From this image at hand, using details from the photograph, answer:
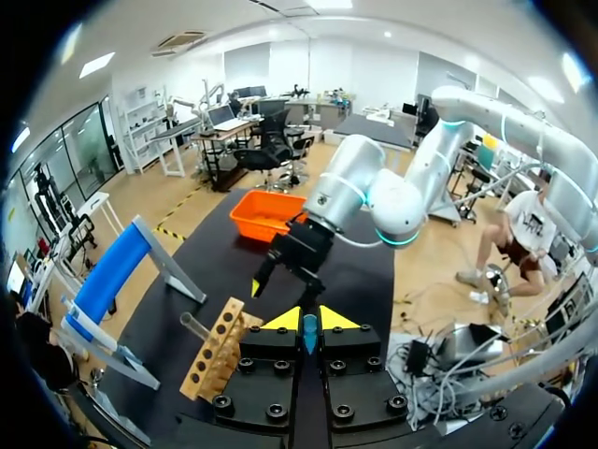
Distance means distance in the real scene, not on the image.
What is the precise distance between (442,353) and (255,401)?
124.4 cm

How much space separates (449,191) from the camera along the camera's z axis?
2438 millimetres

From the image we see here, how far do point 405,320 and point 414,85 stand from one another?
4877 mm

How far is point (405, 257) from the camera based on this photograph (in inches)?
61.68

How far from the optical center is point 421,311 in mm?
1200

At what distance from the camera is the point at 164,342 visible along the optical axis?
1.160ft

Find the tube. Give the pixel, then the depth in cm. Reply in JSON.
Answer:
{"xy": [196, 328], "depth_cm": 24.0}

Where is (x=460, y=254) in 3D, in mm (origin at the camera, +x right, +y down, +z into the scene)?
(1531, 209, 1586)

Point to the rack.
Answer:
(220, 355)

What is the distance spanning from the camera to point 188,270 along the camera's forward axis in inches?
20.51

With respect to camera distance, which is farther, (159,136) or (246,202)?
(159,136)

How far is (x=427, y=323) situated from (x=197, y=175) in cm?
329.6

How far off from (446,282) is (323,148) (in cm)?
283.6

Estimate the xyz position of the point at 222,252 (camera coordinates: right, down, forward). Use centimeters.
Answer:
(-27.1, 5.6, 58.1)

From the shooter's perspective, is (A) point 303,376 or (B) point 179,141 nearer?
(A) point 303,376

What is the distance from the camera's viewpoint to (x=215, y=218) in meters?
0.694

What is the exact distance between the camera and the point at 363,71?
10.853ft

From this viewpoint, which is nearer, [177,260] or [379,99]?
[177,260]

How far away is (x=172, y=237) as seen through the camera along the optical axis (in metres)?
1.673
